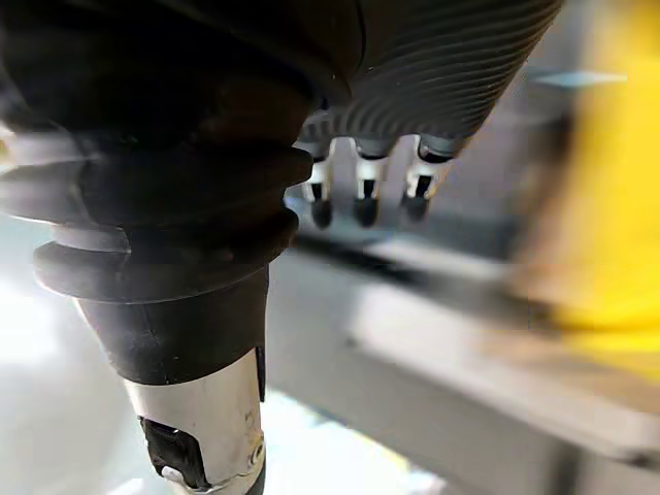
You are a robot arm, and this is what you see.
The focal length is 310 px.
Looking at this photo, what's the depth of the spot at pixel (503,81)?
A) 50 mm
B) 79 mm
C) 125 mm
B
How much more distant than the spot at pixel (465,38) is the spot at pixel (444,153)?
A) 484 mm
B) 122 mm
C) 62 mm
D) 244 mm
C
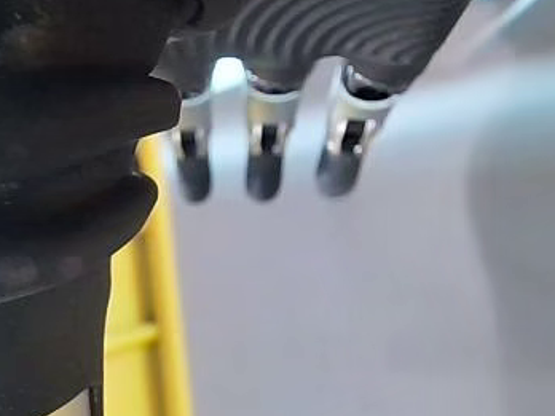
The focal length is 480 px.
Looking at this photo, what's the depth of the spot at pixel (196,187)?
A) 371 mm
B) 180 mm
B
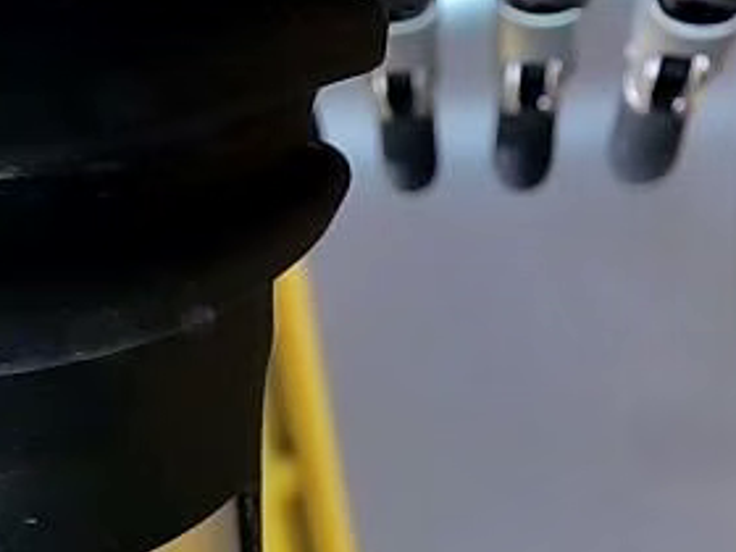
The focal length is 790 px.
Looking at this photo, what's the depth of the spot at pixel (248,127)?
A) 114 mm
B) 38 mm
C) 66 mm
C
